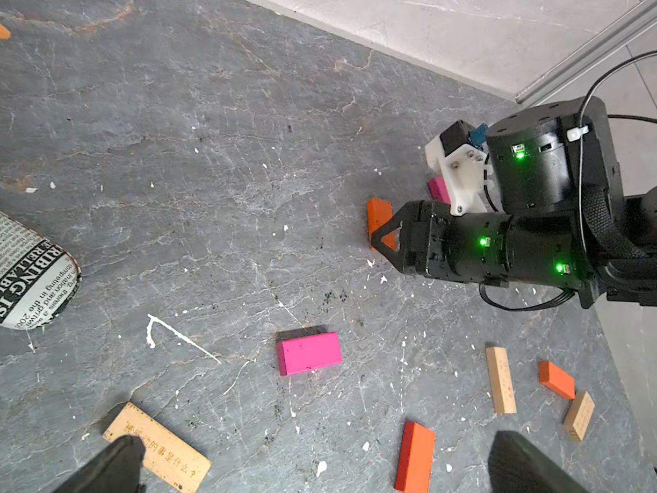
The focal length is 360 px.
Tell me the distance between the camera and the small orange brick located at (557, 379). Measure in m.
0.524 m.

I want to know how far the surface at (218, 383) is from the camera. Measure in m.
0.297 m.

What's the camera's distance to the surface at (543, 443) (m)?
0.486 m.

